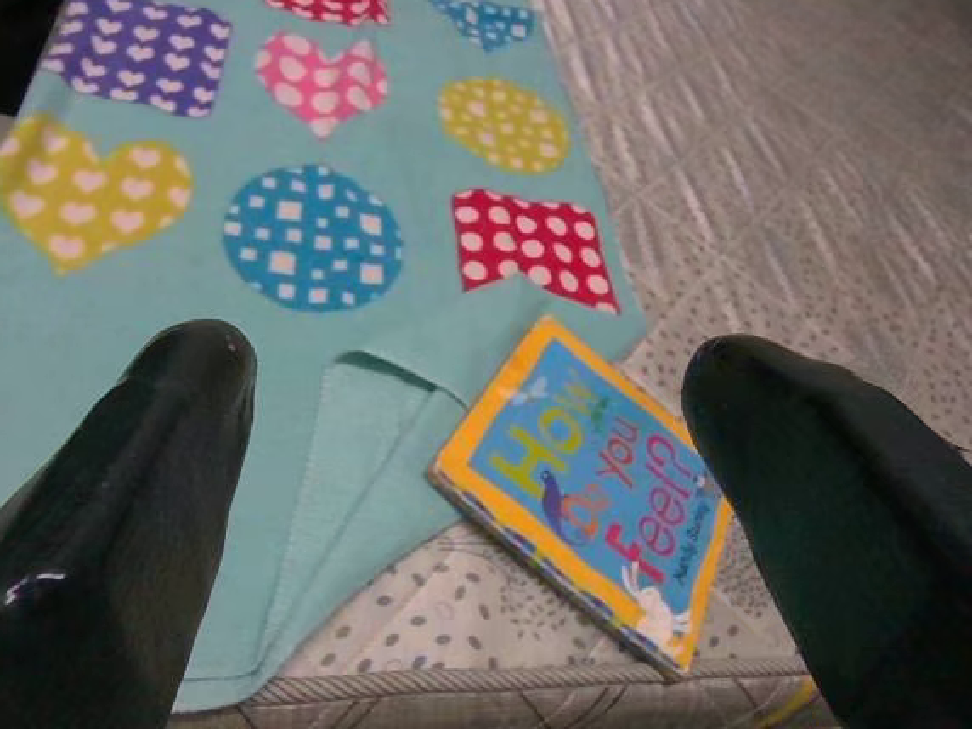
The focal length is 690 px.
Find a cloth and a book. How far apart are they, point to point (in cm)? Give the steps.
Cloth: pixel (169, 184), depth: about 46.7 cm
Book: pixel (566, 461), depth: about 42.9 cm
Difference in the image plane: about 31.8 cm
Depth difference = 46.7 - 42.9 = 3.8 cm
Distance = sqrt(difference in the image plane^2 + depth difference^2) = sqrt(31.8^2 + 3.8^2) = 32.0 cm
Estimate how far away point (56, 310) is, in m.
0.390
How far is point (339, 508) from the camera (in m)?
0.370
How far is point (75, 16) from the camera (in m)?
0.522
